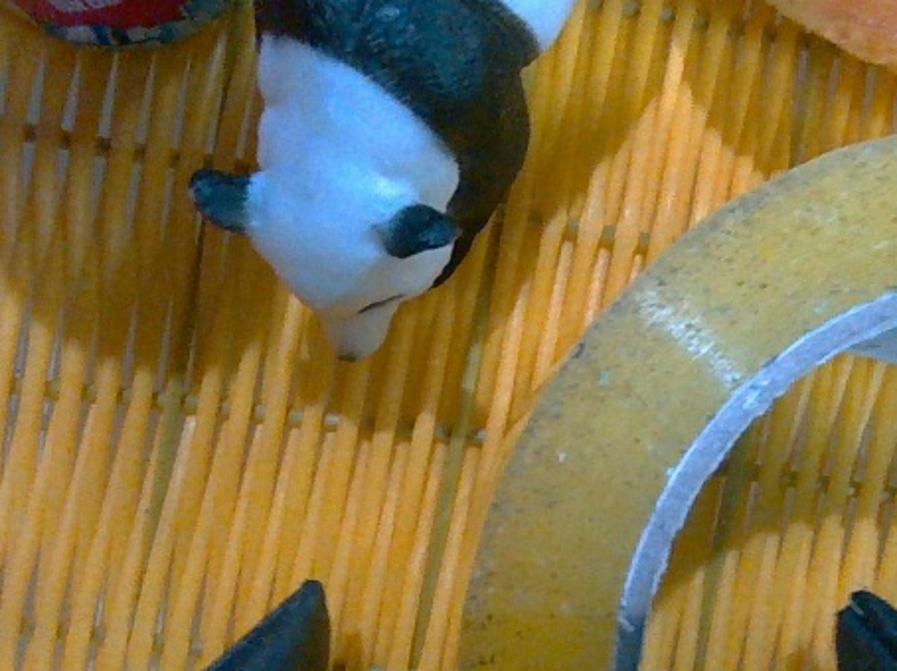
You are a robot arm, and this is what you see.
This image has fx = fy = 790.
Query: Give me the in-plane correction for aiming the gripper at the tape located at column 546, row 557. I need it in centimeters.
Result: left 0.5 cm / up 2.4 cm
